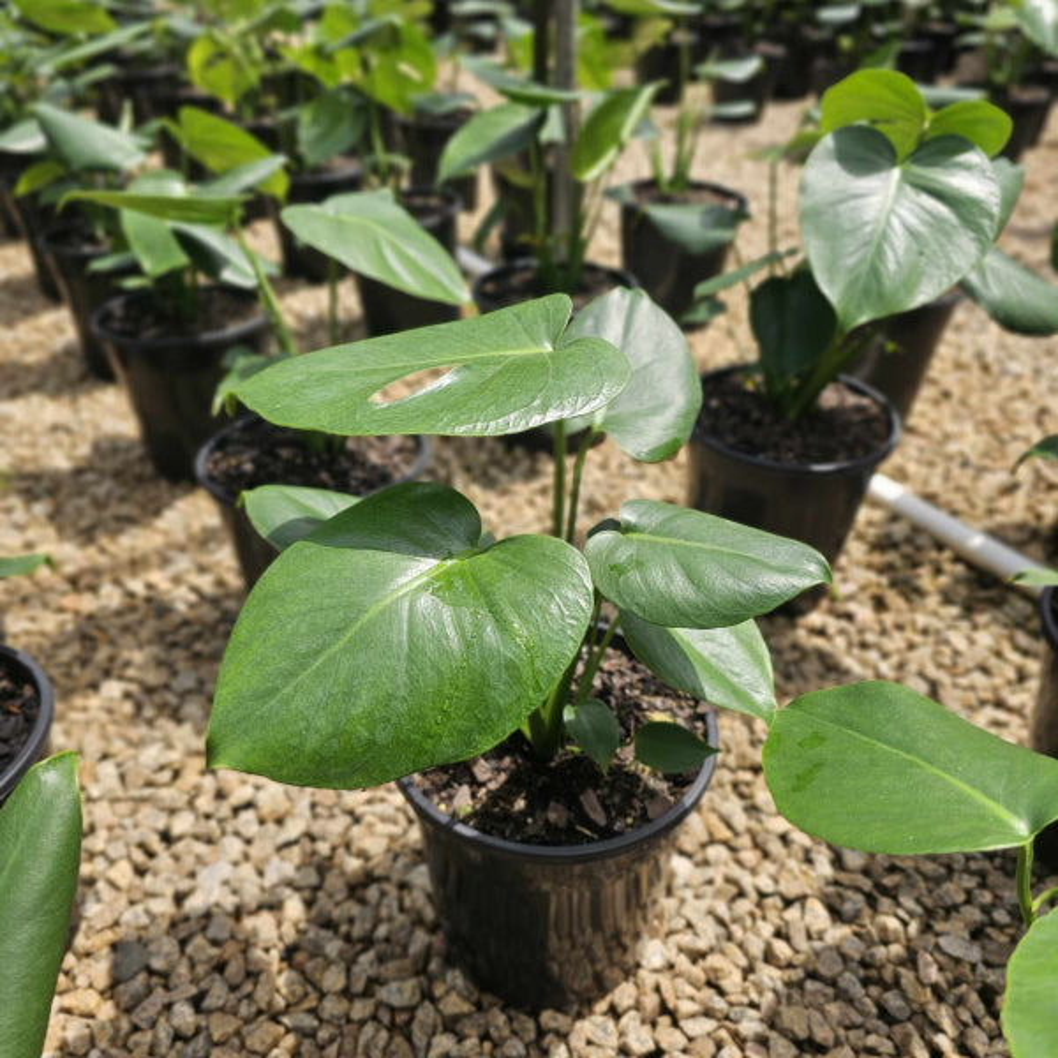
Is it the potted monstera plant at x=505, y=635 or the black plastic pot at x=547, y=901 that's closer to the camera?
the potted monstera plant

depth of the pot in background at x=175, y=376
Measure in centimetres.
138.3 centimetres

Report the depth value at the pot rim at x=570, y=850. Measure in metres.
0.791 metres

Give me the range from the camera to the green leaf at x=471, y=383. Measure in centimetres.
69.5 centimetres

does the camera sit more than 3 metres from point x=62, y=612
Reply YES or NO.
NO

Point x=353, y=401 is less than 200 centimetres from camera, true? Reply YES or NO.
YES

